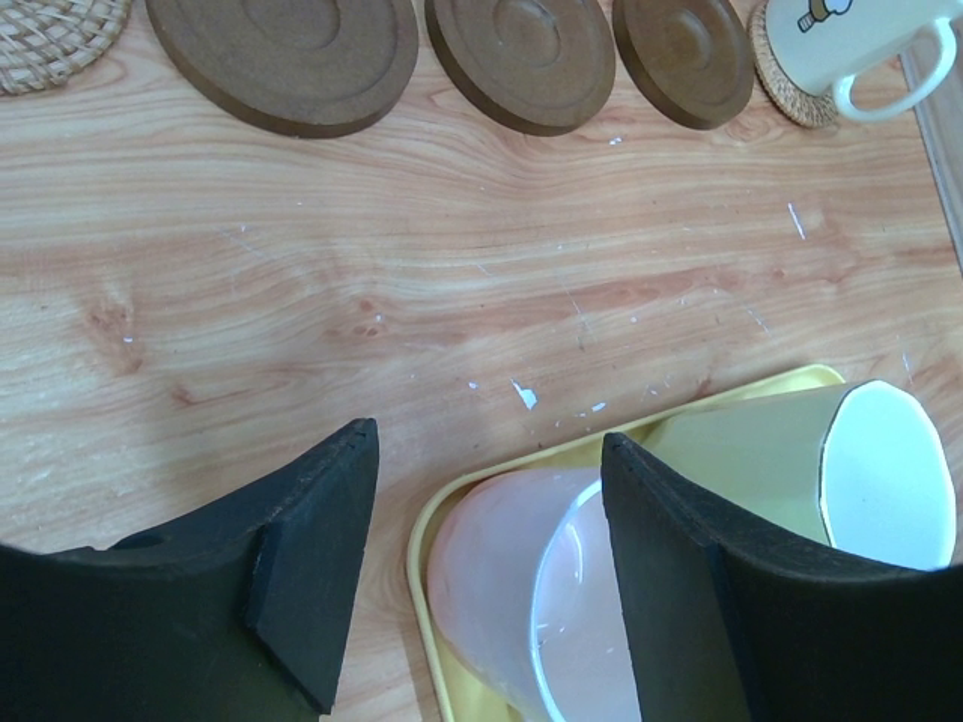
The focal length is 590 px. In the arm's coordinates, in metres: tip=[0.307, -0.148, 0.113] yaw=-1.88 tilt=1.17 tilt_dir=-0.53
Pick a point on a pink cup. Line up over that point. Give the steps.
Pink cup: pixel (497, 587)
Where the gripper would land: (376, 463)
Error right in the image ≈ 0.021 m
Error up in the image ≈ -0.040 m
Image right, in the arm's axes = (cos(yaw), sin(yaw)) = (cos(-1.88), sin(-1.88)) = (-0.304, -0.953)
Image up, in the arm's axes = (-sin(yaw), cos(yaw)) = (0.953, -0.304)
Move = error right × image right + error up × image up = 0.021 × (-0.304, -0.953) + (-0.040) × (0.953, -0.304) = (-0.045, -0.008) m
Target = tip + move = (0.307, -0.148) + (-0.045, -0.008) = (0.262, -0.156) m
Length of the move = √((-0.045)² + (-0.008)²) = 0.046 m
Lined up before moving (within 0.02 m)? 0.046 ≥ 0.02, so no
